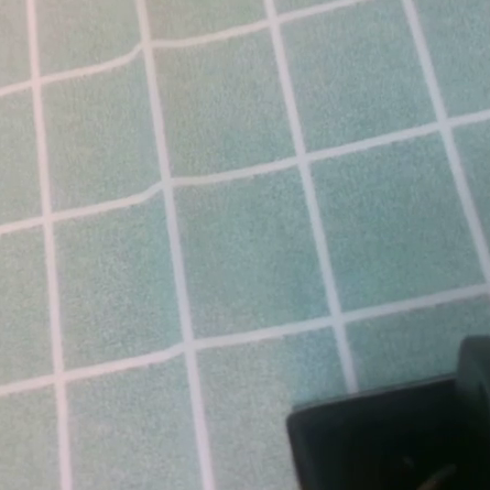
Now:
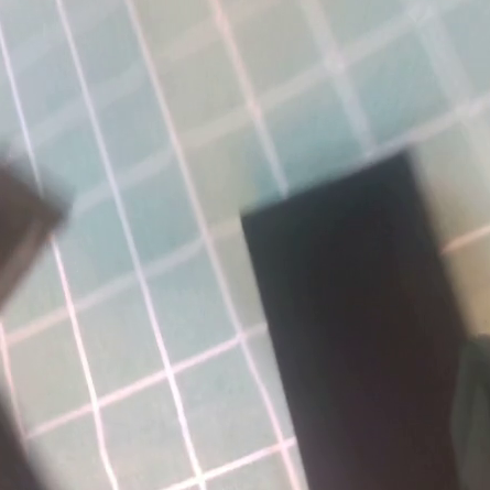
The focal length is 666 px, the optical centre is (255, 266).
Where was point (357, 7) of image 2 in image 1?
out of view
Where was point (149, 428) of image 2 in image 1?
out of view
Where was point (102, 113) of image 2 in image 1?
[51, 38]
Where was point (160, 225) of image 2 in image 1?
[110, 245]
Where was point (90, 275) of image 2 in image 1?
out of view
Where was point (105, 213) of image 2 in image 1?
[19, 202]
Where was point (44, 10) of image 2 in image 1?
out of view
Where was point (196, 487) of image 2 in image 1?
out of view
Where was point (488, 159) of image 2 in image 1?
out of view
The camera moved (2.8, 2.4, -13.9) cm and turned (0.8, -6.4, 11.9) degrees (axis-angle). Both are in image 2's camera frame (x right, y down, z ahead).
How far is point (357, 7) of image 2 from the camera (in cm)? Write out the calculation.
Match in image 1: out of view, so can't triangulate
Estimated depth ≈ 32.9 cm
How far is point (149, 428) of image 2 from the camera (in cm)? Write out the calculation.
Match in image 1: out of view, so can't triangulate
Estimated depth ≈ 31.7 cm
